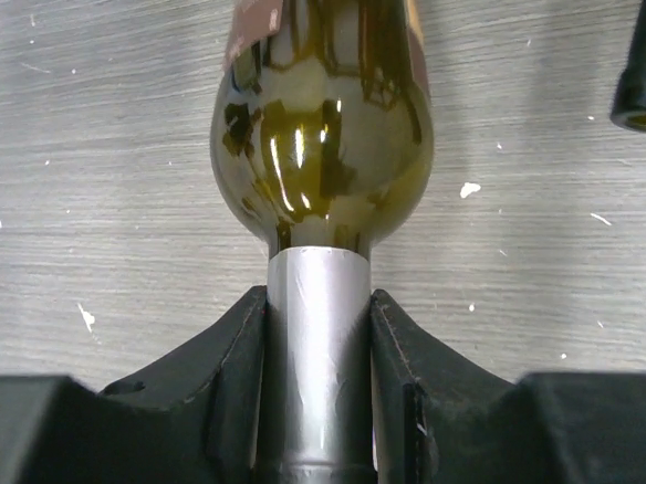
please estimate depth for pixel 334,192
[A] 5.0 inches [B] 9.4 inches
[A] 5.0 inches
Check if pixel 333,344 is closer to camera than pixel 522,269.
[A] No [B] Yes
[B] Yes
How far does pixel 282,296 lie from the point of view of this shot?
[A] 2.8 inches [B] 4.9 inches [C] 1.6 inches
[B] 4.9 inches
What distance separates pixel 470,302 from the camera?
[A] 6.7 inches [B] 10.0 inches
[B] 10.0 inches
How far does pixel 573,17 lie from the point of view of this shot?
[A] 13.7 inches [B] 9.5 inches [C] 6.6 inches [D] 19.8 inches
[B] 9.5 inches
Checking: how far is pixel 250,141 from my camera right now?
[A] 5.2 inches [B] 2.4 inches
[A] 5.2 inches
